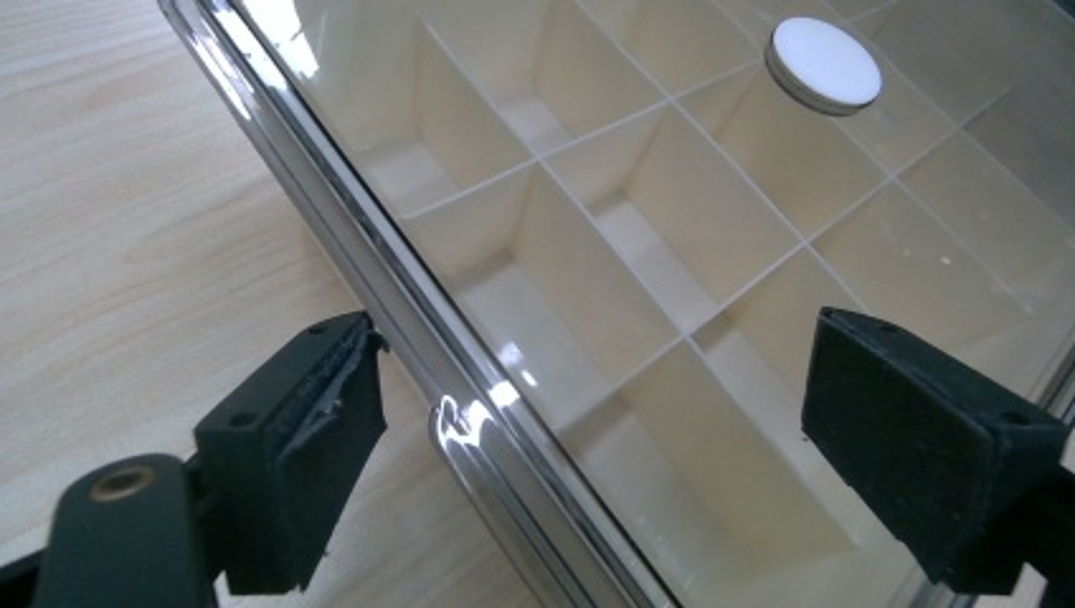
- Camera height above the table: 165 mm
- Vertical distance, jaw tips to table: 64 mm
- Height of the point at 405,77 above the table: 27 mm
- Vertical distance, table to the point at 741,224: 33 mm
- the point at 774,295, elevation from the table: 24 mm
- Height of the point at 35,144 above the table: 0 mm
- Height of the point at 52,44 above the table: 0 mm
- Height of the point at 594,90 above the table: 25 mm
